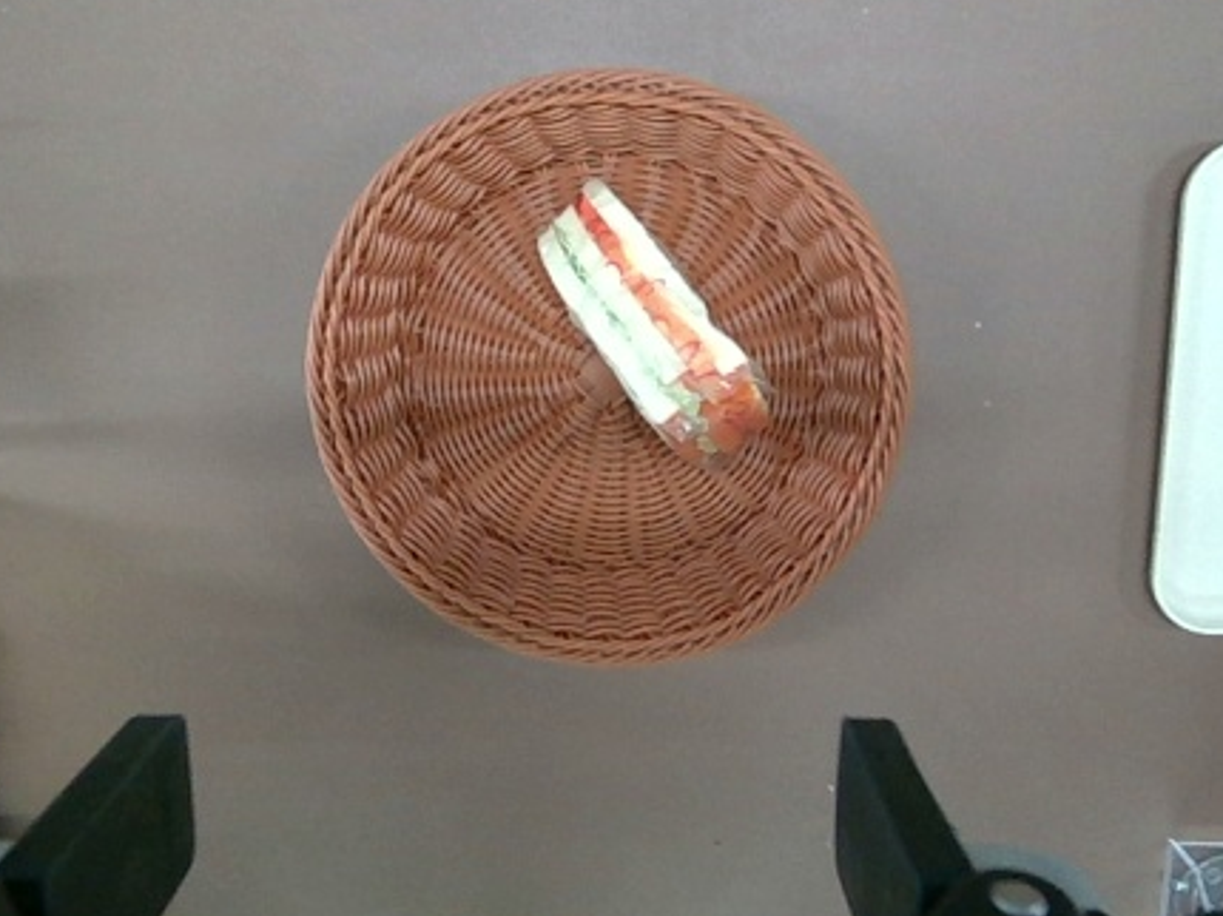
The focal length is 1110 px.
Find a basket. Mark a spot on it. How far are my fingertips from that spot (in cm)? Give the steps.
Where the fingertips would meet: at (523, 735), depth ≈ 16.3 cm
Basket: at (402, 425), depth ≈ 58.1 cm
Forward = object depth - fingertip depth = 58.1 - 16.3 = 41.8 cm
Right of the fingertips ≈ -9.4 cm
Down from the fingertips ≈ -3.0 cm
Distance = √(forward² + right² + down²) = √(41.8² + (-9.4)² + (-3.0)²) = 42.9 cm
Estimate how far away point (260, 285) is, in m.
0.59
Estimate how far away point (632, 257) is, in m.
0.52
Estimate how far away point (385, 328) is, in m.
0.57
